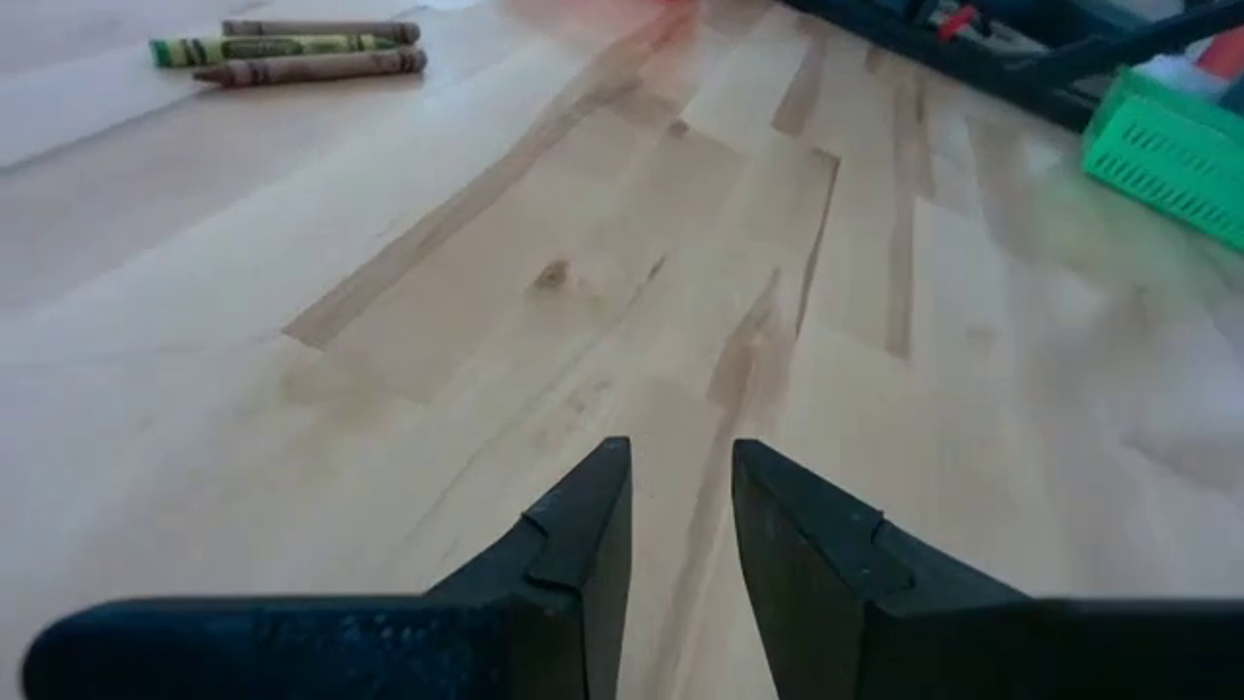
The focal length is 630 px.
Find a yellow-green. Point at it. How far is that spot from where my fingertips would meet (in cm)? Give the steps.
Where the fingertips would meet: pixel (685, 465), depth ≈ 11.0 cm
Yellow-green: pixel (214, 49), depth ≈ 22.8 cm
Ahead = object depth − fingertip depth = 22.8 − 11.0 = 11.8 cm
Right of the fingertips ≈ -16.1 cm
Down from the fingertips ≈ -13.1 cm
Straight-line distance = √(ahead² + right² + down²) = √(11.8² + (-16.1)² + (-13.1)²) = 23.9 cm
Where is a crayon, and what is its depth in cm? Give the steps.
Position in the image: (296, 69)
Opposite edges: (195, 77), (425, 59)
Apparent span = √((425 − 195)² + (77 − 59)²) = 231 px
True span ≈ 8.8 cm
Depth = focal length × true span / apparent span = 630 × 8.8 / 231 = 24.0 cm
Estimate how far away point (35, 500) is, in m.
0.118
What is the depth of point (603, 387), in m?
0.180
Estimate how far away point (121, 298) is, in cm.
15.3
